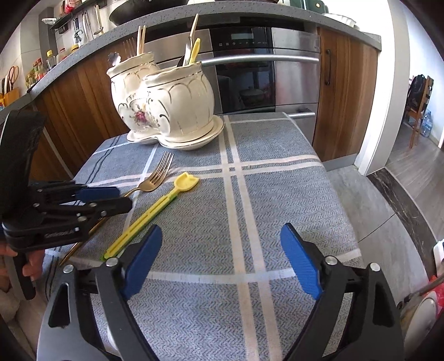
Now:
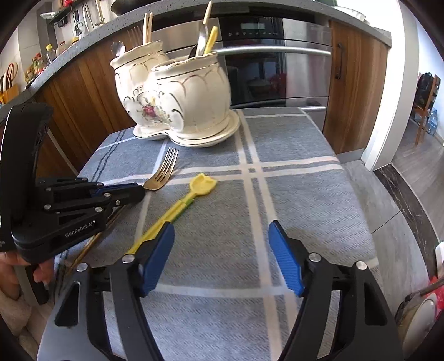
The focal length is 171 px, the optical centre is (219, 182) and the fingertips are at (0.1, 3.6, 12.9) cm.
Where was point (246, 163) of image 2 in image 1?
[227, 163]
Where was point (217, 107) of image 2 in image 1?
[200, 112]
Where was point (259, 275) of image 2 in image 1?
[233, 263]
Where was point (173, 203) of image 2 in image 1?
[158, 198]
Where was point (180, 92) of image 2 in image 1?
[166, 99]
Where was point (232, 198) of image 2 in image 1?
[212, 193]
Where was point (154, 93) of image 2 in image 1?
[144, 100]
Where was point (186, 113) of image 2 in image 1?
[172, 117]
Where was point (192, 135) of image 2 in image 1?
[178, 139]
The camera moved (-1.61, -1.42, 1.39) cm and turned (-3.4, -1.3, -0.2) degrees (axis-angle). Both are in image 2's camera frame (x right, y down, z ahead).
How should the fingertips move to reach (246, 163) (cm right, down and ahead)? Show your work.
Match in image 1: (227, 163)
Lens distortion: small
With the camera's turn undone = (227, 163) rotated by (3.4, 1.3, 0.2) degrees = (231, 153)
Parallax in x = 231 - 246 = -15 px
Pixels from centre = 231 - 219 = 12 px
Depth = (focal length * move right - pixels from centre * move ahead) / parallax = (171 * (-1.61) - 12 * 1.39) / (-15) = (-275.31 - 16.68) / (-15) = -291.99 / (-15) = 19.5 cm
Right of the camera = (x - centre x) * depth / focal length = (246 - 219) * 19.5 / 171 = 3.1 cm
Down from the camera = (y - centre y) * depth / focal length = (163 - 182) * 19.5 / 171 = -2.2 cm
Offset = (right, down, depth) - fingertips = (3.1, -2.2, 19.5) - (0.1, 3.6, 12.9) = (3.0, -5.8, 6.6) cm
Between the fingers? no
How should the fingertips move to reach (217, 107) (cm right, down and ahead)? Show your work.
Match in image 1: (200, 112)
Lens distortion: too large to triangulate
Depth by eye ≈ 17.9 cm
Right of the camera ≈ -0.3 cm
Down from the camera ≈ -8.4 cm
Offset = (right, down, depth) - fingertips = (-0.3, -8.4, 17.9) - (0.1, 3.6, 12.9) = (-0.4, -12.0, 5.0) cm
Between the fingers? no
